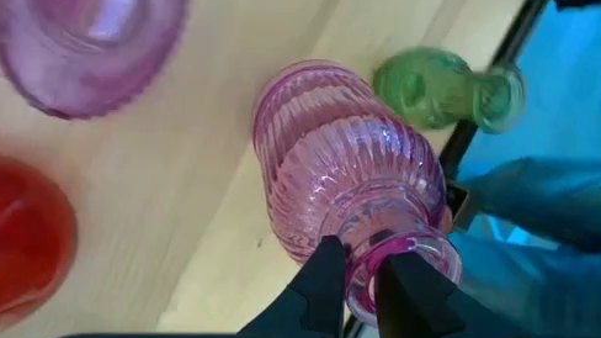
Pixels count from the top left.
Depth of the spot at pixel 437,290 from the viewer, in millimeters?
71 millimeters
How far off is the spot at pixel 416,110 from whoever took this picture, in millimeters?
347 millimeters
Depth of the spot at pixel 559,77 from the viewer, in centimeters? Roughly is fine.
155 centimeters
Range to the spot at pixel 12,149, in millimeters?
181 millimeters
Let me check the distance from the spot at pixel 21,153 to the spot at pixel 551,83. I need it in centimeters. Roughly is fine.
179 centimeters
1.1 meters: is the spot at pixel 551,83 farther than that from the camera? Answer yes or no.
Yes
